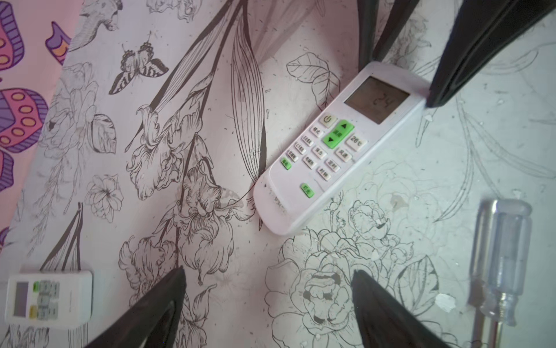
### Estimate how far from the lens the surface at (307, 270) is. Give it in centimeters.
17.0

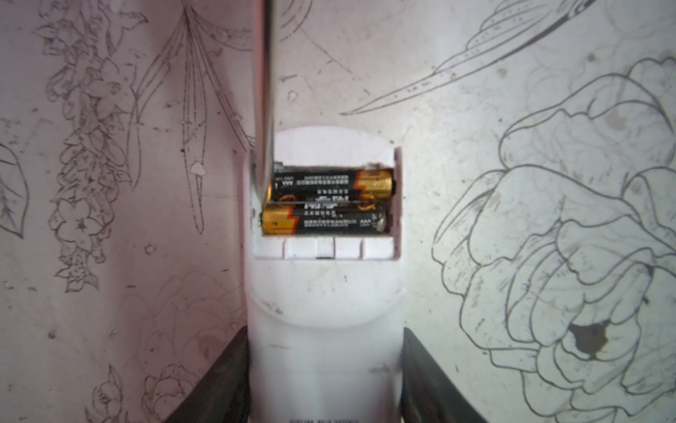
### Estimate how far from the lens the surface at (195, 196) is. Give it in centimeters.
9.7

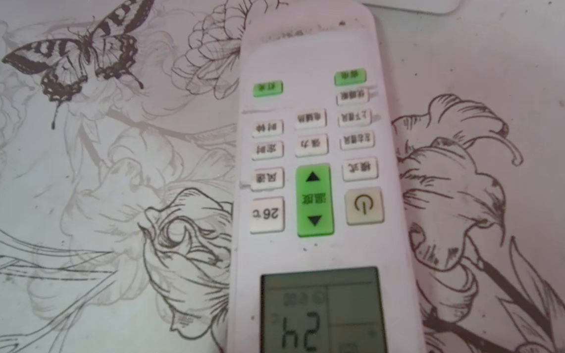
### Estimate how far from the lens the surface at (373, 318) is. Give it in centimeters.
8.8

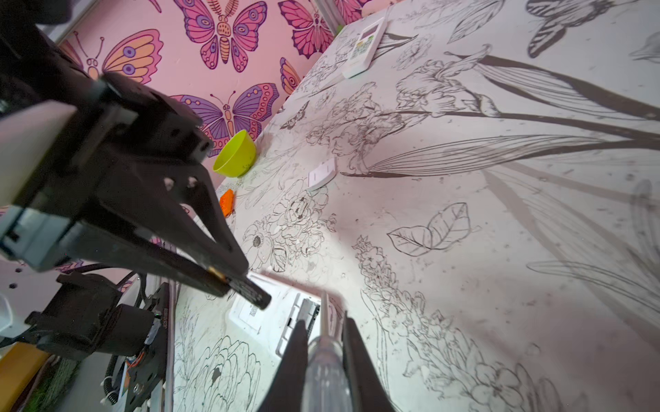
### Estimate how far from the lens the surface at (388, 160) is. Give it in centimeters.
25.9

